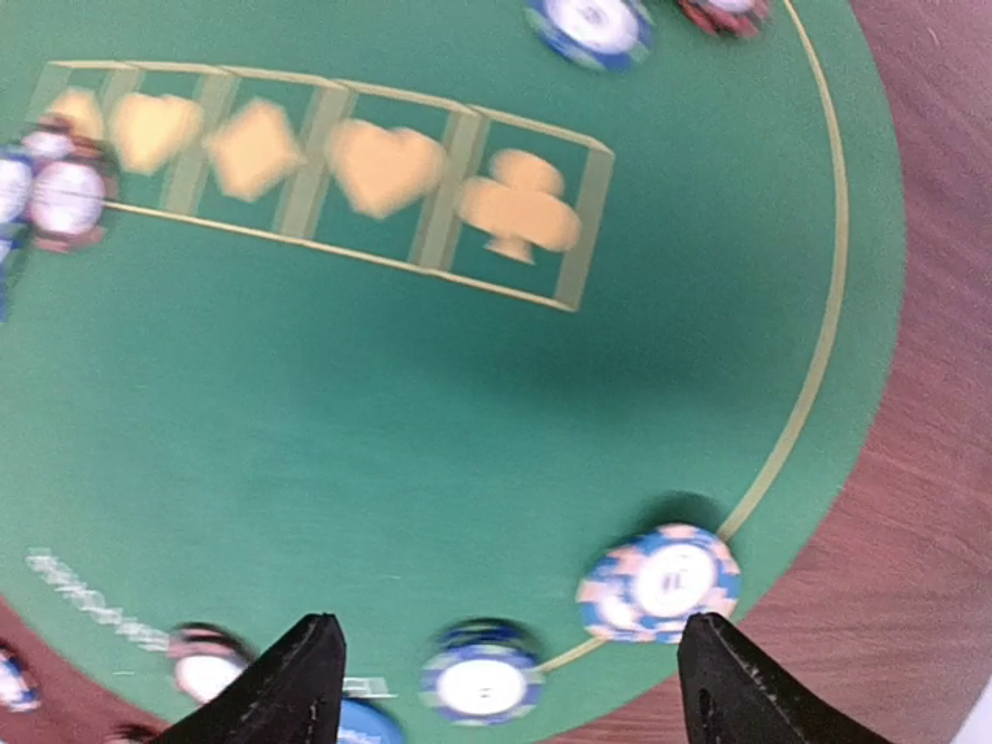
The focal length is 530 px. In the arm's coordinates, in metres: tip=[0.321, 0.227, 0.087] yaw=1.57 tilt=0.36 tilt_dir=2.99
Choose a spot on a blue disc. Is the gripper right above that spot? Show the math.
Blue disc: pixel (605, 34)
Spot straight below the gripper: (498, 523)
Gap right in the picture ≈ 0.039 m
Gap up in the picture ≈ 0.162 m
Picture right, in the arm's axes = (cos(yaw), sin(yaw)) = (cos(1.57), sin(1.57)) = (0.001, 1.000)
Picture up, in the arm's axes = (-sin(yaw), cos(yaw)) = (-1.000, 0.001)
Move = gap right × picture right + gap up × picture up = 0.039 × (0.001, 1.000) + 0.162 × (-1.000, 0.001) = (-0.162, 0.039) m
New position = tip + move = (0.321, 0.227) + (-0.162, 0.039) = (0.159, 0.266) m
Length of the move = √((-0.162)² + 0.039²) = 0.167 m
Lined up (within 0.02 m)? 0.167 ≥ 0.02, so no
